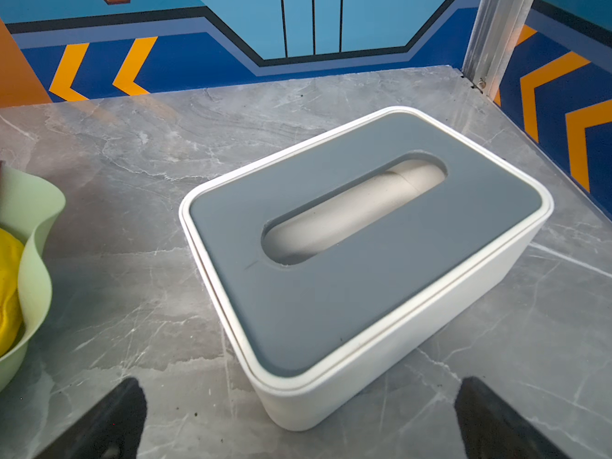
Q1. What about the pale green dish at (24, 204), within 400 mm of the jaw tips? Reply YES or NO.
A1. YES.

